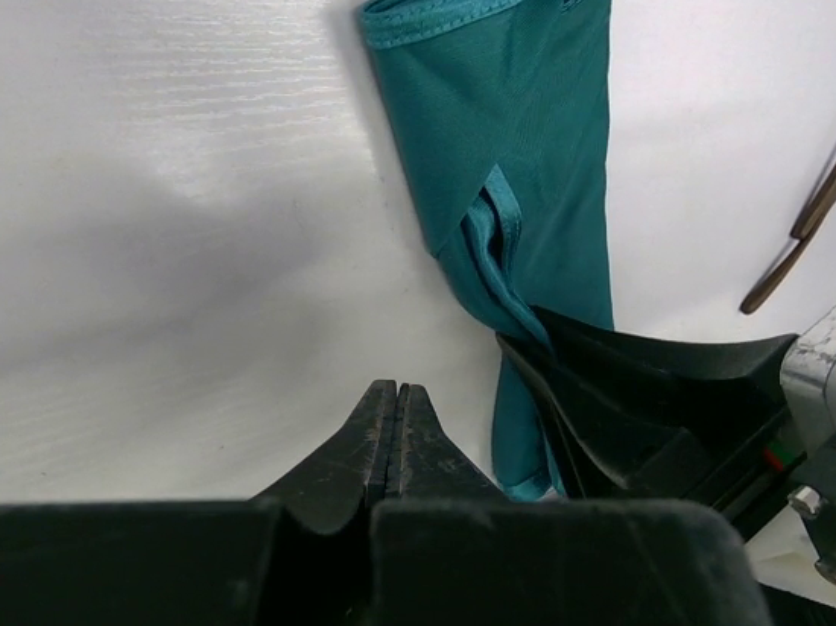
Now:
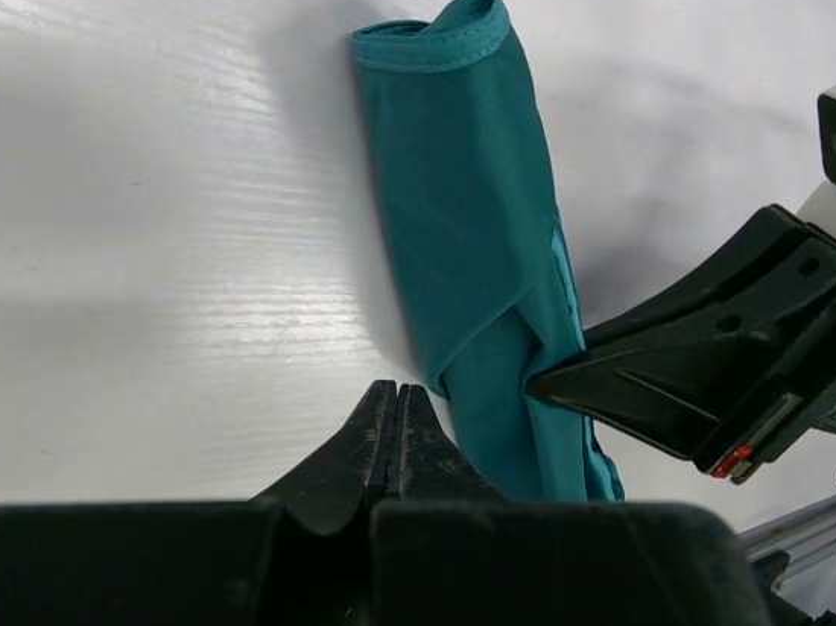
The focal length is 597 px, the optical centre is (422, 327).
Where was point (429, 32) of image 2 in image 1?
moved
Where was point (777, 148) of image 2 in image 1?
out of view
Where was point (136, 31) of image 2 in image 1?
out of view
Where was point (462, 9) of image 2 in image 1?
moved
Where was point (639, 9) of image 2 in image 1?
out of view
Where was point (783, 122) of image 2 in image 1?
out of view
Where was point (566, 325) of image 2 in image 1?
moved
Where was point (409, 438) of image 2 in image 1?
on the gripper
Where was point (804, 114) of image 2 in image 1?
out of view
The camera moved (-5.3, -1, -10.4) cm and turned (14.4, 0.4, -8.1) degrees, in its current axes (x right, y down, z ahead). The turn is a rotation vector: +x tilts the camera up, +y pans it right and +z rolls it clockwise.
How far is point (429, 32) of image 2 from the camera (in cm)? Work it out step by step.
Same point in image 1: it moved, so can't triangulate
Depth ≈ 17.9 cm
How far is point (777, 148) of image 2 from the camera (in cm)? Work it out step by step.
Same point in image 1: out of view, so can't triangulate
Depth ≈ 38.0 cm
